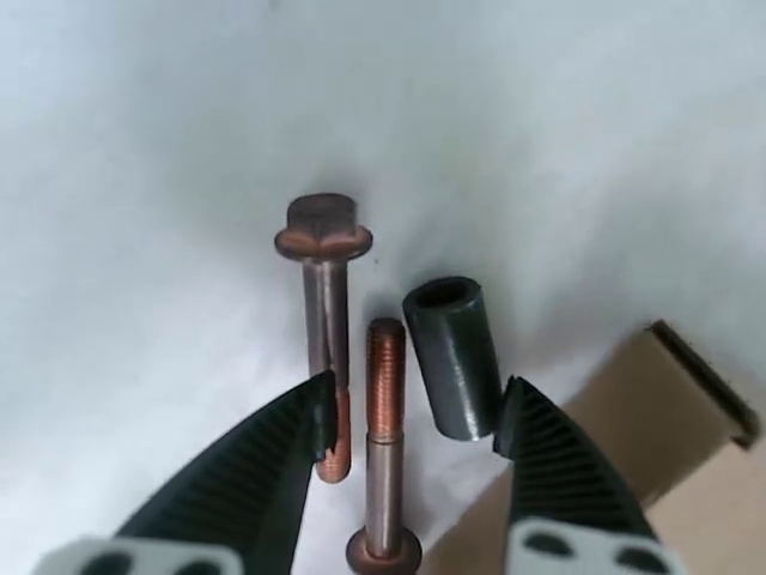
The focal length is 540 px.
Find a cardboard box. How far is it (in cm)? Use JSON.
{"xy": [661, 413], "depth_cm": 13.1}
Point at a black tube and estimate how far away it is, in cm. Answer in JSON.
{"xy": [445, 312], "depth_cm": 12.4}
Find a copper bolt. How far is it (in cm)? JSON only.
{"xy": [384, 548], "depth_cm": 16.3}
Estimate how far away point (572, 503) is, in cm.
8.6
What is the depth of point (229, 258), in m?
0.132
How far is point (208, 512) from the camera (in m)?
0.085
